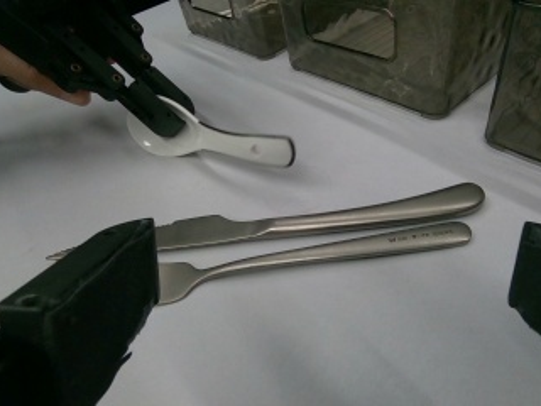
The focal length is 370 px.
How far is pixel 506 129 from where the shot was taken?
18.8 cm

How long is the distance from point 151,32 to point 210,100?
0.22 m

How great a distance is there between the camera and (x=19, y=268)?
0.22m

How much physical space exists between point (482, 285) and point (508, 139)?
91 mm

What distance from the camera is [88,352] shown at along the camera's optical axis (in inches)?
2.57

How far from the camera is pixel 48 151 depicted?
0.31 m

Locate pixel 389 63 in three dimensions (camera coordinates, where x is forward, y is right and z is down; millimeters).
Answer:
(227, 76, -88)

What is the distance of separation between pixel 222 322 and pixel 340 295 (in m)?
0.05

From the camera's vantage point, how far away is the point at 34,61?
0.696 feet

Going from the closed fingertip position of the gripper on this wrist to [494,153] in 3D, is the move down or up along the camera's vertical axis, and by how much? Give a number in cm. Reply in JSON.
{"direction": "up", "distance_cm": 3.4}

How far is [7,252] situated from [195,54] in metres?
0.25

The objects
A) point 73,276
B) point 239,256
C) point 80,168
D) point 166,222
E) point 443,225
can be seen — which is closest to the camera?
point 73,276

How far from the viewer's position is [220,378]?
5.75 inches

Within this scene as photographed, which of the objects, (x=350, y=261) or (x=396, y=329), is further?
(x=350, y=261)

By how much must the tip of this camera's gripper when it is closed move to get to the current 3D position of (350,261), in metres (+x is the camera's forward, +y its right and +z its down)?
(0.057, 0.021, 0.021)

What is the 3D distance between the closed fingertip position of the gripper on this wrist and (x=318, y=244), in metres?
0.07

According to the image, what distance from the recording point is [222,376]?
0.15m

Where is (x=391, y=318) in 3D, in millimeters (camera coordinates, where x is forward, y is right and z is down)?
(145, 49, 47)

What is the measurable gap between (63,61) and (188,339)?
167 mm

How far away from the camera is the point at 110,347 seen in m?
0.07

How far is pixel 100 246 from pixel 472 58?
8.98 inches

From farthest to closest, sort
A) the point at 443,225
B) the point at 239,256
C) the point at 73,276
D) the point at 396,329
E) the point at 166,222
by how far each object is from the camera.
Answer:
the point at 166,222
the point at 239,256
the point at 443,225
the point at 396,329
the point at 73,276

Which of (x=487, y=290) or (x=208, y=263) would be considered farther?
(x=208, y=263)

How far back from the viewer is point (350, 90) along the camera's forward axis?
27.0cm

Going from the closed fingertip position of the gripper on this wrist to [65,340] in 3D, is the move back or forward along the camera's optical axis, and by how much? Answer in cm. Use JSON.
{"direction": "back", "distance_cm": 5.2}

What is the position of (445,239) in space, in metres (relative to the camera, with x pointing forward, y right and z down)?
(0.161, 0.079, 0.017)

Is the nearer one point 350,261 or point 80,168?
point 350,261
